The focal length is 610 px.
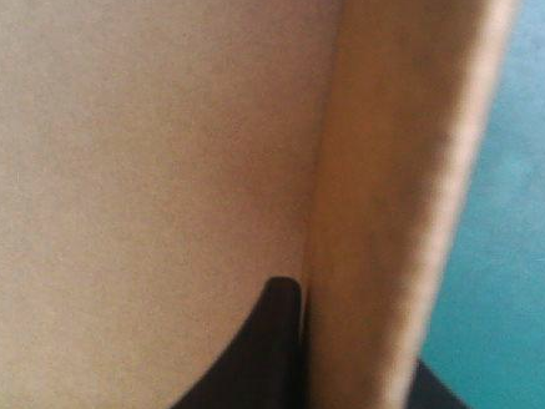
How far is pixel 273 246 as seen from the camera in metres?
0.16

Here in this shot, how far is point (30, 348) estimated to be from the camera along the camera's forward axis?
0.18 metres

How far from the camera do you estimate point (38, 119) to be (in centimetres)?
15.2

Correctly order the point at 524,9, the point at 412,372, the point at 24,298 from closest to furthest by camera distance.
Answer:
the point at 412,372 → the point at 524,9 → the point at 24,298

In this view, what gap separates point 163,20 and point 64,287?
0.08m

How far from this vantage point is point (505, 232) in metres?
0.15

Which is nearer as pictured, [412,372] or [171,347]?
[412,372]

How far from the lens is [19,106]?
0.496 feet

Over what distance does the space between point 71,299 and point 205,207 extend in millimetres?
48

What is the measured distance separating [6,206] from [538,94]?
0.13 metres

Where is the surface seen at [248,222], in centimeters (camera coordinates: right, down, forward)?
(-0.6, 0.5, 15.8)

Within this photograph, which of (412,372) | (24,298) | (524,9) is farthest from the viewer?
(24,298)

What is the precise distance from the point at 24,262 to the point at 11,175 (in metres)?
0.03

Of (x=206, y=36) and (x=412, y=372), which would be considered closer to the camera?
(x=412, y=372)

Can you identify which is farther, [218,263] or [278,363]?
[218,263]

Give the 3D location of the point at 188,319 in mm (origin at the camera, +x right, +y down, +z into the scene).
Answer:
(-22, 31, 172)

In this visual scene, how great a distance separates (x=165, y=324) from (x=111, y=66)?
72 millimetres

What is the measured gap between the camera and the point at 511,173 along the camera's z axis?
14.4 cm

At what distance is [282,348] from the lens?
9.3 centimetres

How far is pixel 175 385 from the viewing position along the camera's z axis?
0.595 feet

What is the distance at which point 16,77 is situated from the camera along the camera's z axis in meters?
0.15

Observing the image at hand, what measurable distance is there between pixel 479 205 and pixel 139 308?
0.09 m

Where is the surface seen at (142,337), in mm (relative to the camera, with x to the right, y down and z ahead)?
(-36, 36, 176)
